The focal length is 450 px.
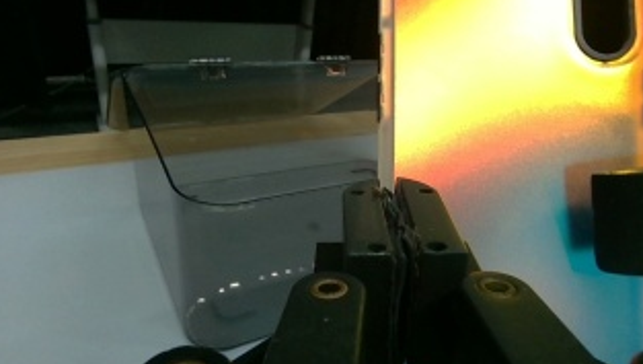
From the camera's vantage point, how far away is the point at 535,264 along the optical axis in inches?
5.60

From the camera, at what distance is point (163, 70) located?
30.5cm

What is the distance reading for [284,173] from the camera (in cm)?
39.6

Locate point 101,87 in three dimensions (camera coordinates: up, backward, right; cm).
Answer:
(31.6, -154.2, -73.6)

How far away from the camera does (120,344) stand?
23.2cm

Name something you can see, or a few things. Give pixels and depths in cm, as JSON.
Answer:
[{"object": "orange sheen", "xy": [514, 112], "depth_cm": 15.5}]

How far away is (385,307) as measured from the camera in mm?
79

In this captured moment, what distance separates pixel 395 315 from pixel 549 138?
0.347ft

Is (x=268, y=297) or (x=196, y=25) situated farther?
(x=196, y=25)

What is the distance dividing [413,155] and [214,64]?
22.4cm

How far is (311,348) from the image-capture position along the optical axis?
59mm

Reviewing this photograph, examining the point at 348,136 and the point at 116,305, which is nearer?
the point at 116,305

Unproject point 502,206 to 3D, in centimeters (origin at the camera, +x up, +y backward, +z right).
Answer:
(-0.8, -14.6, 6.1)

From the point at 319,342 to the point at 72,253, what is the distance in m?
0.272

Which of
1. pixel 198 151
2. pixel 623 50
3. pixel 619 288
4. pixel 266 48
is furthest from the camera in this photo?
pixel 266 48

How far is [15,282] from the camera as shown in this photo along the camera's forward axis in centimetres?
25.8

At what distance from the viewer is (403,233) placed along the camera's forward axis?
0.289 feet
